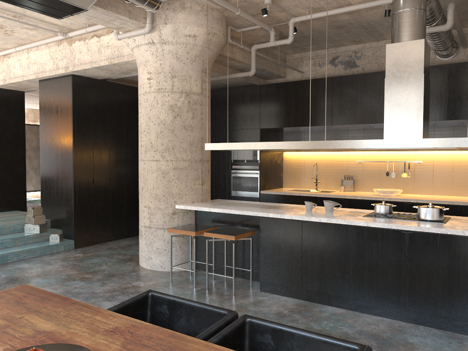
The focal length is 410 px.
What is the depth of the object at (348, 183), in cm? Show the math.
Edge pixels: (348, 174), (348, 191)
Physical size ≈ 32.7 cm
Size in pixels = 191 - 174 = 17 px
Distance from the camera = focal length · physical size / size in pixels = 410 · 32.7 / 17 = 788.6 cm
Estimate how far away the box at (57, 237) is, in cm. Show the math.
Edge pixels: (49, 237), (63, 237)
Physical size ≈ 23.7 cm
Size in pixels = 63 - 49 = 14 px
Distance from the camera = focal length · physical size / size in pixels = 410 · 23.7 / 14 = 694.1 cm
